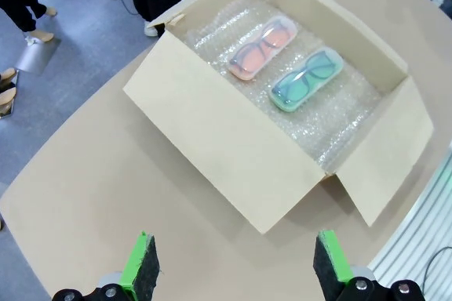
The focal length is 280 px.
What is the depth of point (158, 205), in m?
0.473
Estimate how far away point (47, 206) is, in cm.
47.5
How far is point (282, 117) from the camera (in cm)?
49.3
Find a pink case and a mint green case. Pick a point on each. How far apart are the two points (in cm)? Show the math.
Pink case: pixel (262, 48), depth ≈ 50.3 cm
Mint green case: pixel (307, 78), depth ≈ 47.9 cm
Offset in the image plane ≈ 10.0 cm
Depth offset = 50.3 − 47.9 = 2.4 cm
Distance = √(offset in the image plane² + depth offset²) = √(10.0² + 2.4²) = 10.3 cm
